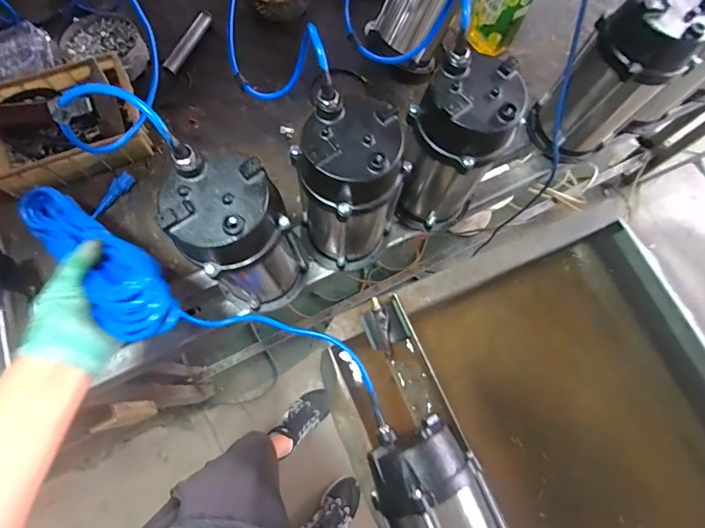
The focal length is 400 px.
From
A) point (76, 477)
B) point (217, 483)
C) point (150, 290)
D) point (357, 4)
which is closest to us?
point (150, 290)

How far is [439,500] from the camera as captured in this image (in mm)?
441

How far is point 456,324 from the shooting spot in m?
0.816

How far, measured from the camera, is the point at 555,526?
0.717m

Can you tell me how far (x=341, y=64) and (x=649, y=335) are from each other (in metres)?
0.777

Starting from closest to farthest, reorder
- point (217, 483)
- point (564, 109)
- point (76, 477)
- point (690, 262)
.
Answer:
point (217, 483) < point (564, 109) < point (76, 477) < point (690, 262)

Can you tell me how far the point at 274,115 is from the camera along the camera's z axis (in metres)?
0.710

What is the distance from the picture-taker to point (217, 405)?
50.68 inches

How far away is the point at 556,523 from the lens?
71.8cm

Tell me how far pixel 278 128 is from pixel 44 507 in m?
1.261

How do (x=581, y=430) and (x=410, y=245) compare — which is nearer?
(x=581, y=430)

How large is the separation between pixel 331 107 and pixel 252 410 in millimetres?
1136

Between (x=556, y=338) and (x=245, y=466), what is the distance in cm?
60.8

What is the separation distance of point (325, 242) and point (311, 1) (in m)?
0.532

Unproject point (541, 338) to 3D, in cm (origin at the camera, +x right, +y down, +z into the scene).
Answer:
(37.0, 14.5, 77.3)

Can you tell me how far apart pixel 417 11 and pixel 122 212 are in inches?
23.22

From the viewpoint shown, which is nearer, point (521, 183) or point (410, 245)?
point (521, 183)

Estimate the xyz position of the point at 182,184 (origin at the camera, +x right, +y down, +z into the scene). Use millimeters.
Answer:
(-170, -79, 395)

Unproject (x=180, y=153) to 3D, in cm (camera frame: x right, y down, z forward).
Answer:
(-16.6, -10.6, 38.2)

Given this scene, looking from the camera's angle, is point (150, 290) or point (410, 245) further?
point (410, 245)

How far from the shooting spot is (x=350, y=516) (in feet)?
3.852

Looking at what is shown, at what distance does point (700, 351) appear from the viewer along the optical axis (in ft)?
2.070

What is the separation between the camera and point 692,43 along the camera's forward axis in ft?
1.591
